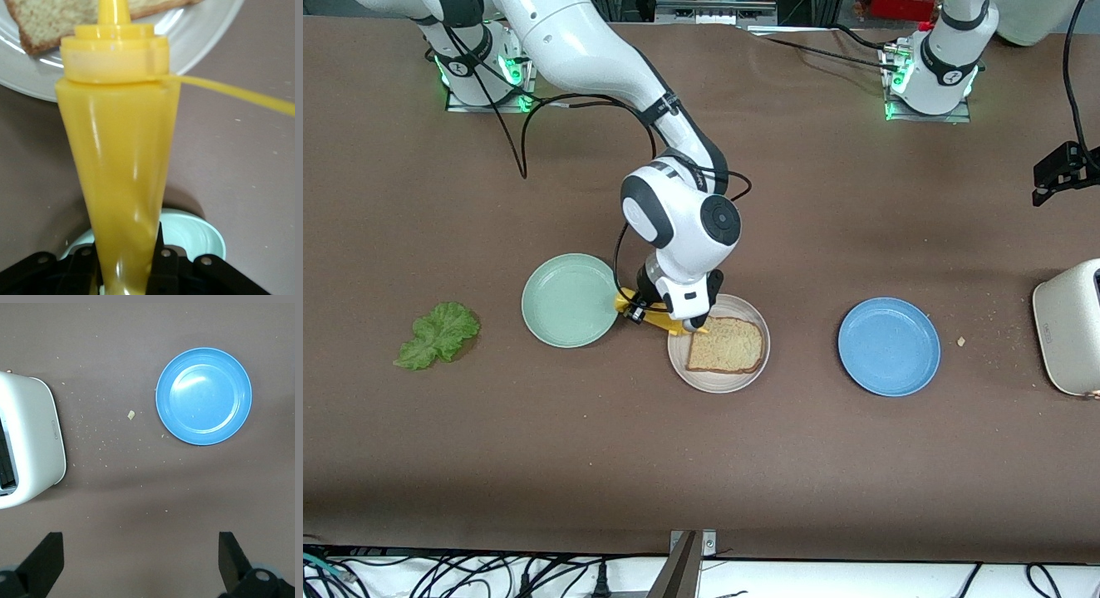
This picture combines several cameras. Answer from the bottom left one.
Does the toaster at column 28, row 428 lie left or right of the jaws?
left

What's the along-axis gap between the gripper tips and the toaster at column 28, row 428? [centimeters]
26.3 centimeters

